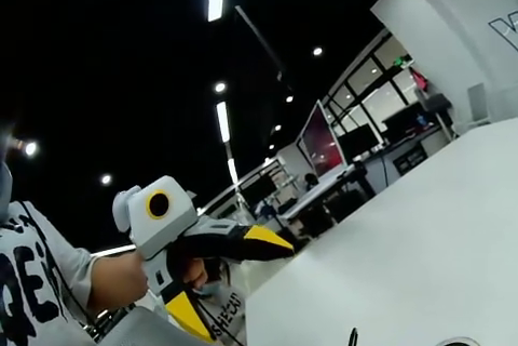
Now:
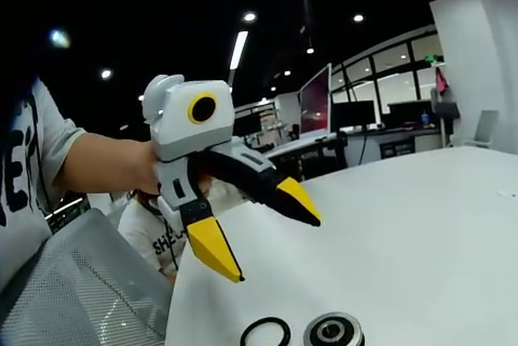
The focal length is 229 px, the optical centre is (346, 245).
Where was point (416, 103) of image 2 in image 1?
[406, 109]
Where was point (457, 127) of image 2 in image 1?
[453, 115]
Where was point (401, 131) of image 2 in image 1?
[407, 141]
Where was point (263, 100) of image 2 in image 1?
[267, 160]
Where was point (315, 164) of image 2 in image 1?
[340, 203]
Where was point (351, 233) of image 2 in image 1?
[414, 253]
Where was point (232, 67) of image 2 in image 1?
[225, 140]
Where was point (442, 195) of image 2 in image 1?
[480, 183]
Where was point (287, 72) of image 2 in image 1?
[278, 127]
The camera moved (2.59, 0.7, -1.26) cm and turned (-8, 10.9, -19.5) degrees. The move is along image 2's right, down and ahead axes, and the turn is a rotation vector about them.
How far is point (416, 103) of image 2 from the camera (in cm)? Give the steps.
Same point in image 1: (406, 109)
Lens distortion: too large to triangulate
Depth by eye ~ 248.4 cm
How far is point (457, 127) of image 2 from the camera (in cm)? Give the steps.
Same point in image 1: (453, 115)
Lens distortion: too large to triangulate
Depth by eye ~ 201.9 cm
